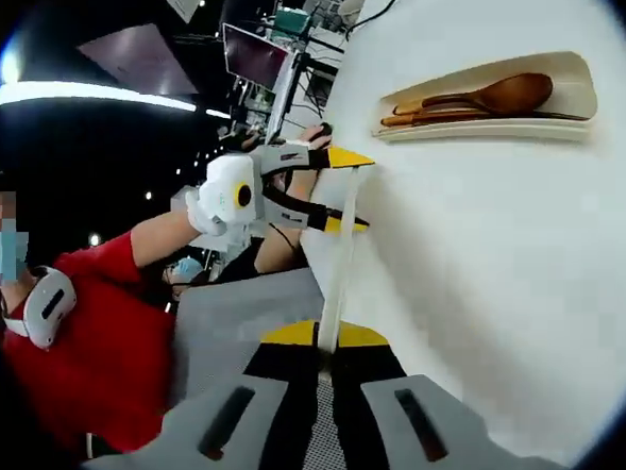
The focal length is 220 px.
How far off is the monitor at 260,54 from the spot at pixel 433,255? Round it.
0.71 m
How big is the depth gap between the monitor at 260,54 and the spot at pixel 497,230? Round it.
0.40 m
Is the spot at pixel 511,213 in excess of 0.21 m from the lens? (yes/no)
no
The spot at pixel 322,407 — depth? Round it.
0.21 m
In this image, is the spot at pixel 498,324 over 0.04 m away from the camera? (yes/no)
yes
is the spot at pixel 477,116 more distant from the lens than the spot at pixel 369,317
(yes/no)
no
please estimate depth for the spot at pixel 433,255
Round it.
0.16 m
